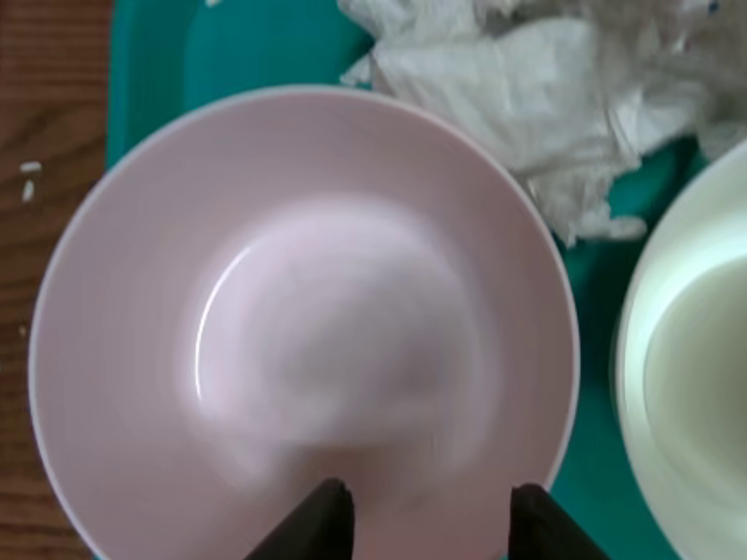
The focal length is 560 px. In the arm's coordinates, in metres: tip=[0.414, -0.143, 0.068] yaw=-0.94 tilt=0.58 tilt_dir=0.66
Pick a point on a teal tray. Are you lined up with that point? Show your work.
Teal tray: at (196, 52)
Going straight down, the gripper lands at: (432, 457)
Gap right in the picture ≈ -0.077 m
Gap up in the picture ≈ 0.124 m
Picture right, in the arm's axes = (cos(yaw), sin(yaw)) = (cos(-0.94), sin(-0.94)) = (0.590, -0.808)
Picture up, in the arm's axes = (-sin(yaw), cos(yaw)) = (0.808, 0.590)
Move = gap right * picture right + gap up * picture up = -0.077 * (0.590, -0.808) + 0.124 * (0.808, 0.590) = (0.055, 0.135) m
New position = tip + move = (0.414, -0.143) + (0.055, 0.135) = (0.469, -0.008) m
Distance to move = sqrt(0.055^2 + 0.135^2) = 0.146 m
Lined up (within 0.02 m)? 0.146 >= 0.02, so no
